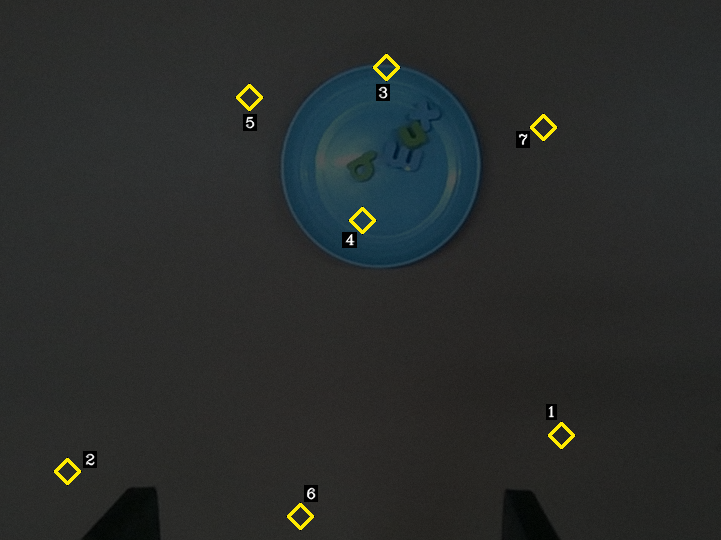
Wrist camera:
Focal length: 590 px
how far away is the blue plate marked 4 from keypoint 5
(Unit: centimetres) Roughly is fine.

17 centimeters

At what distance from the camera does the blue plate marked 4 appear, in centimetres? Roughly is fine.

62 centimeters

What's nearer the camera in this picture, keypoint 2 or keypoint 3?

keypoint 3

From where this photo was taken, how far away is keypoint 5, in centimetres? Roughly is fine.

62 centimeters

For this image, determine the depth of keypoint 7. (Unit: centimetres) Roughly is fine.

60 centimeters

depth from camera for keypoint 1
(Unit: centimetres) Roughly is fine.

63 centimeters

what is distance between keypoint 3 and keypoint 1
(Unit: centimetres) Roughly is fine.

43 centimeters

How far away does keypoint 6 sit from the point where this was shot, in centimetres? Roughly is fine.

66 centimeters

